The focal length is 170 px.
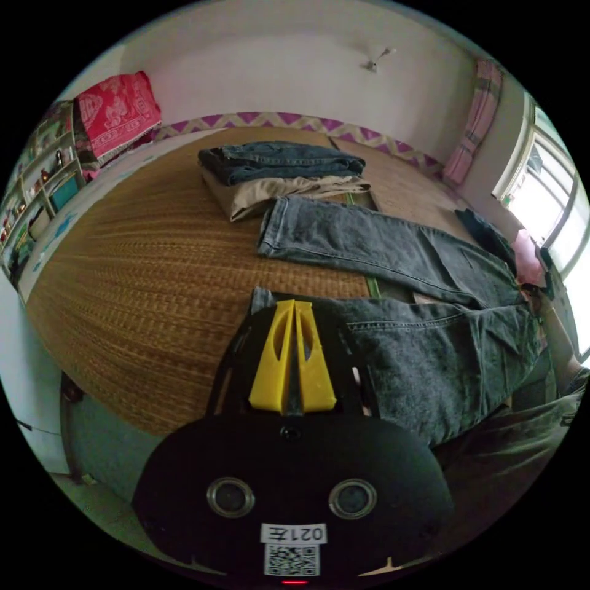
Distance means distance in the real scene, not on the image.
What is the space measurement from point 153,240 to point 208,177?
20.0 cm

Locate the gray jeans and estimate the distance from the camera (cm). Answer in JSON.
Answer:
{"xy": [393, 258], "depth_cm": 30.5}

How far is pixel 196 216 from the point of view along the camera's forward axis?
0.993 feet

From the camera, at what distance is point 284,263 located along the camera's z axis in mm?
261

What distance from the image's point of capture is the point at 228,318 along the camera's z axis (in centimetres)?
20.4

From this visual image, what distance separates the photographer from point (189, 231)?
0.278m

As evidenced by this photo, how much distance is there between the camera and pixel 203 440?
0.136ft

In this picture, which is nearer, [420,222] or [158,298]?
[158,298]

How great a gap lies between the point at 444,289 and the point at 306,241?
31.3 centimetres

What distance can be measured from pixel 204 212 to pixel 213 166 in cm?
12.6

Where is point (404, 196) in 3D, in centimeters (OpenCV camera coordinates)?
(44.6, -43.2, 56.5)

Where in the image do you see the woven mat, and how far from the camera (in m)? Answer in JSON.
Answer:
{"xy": [153, 276], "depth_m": 0.219}

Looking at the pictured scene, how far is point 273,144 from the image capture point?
0.418 metres

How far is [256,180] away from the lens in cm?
29.2

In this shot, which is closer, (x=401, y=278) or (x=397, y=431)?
(x=397, y=431)

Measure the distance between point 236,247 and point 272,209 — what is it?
10.5cm

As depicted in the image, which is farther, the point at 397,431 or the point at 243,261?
the point at 243,261

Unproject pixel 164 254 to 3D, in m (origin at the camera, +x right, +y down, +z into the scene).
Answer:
(-0.232, -0.080, 0.244)

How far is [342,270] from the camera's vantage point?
27.2 cm
